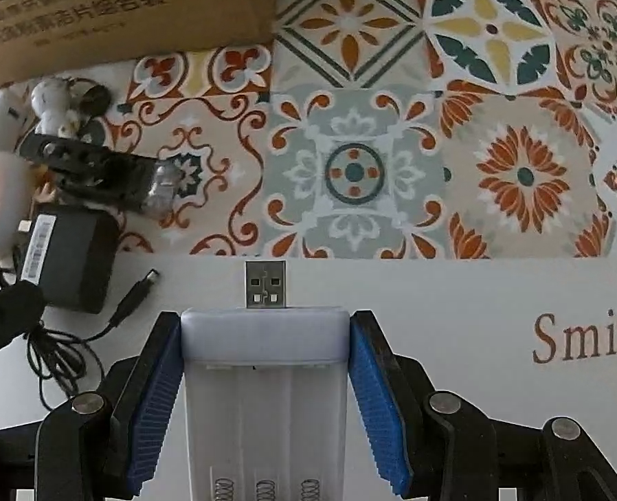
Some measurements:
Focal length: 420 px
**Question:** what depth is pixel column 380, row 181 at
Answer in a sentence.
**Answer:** Pixel column 380, row 181 sits 20.4 cm from the camera.

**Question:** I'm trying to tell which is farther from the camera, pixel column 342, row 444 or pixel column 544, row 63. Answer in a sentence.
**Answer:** Looking at pixel column 342, row 444 and pixel column 544, row 63, the one further back is pixel column 544, row 63.

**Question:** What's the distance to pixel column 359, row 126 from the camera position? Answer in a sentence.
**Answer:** Pixel column 359, row 126 is at a depth of 21.2 cm.

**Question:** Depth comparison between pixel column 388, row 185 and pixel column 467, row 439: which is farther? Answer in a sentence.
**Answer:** Of pixel column 388, row 185 and pixel column 467, row 439, the one sitting further away is pixel column 388, row 185.

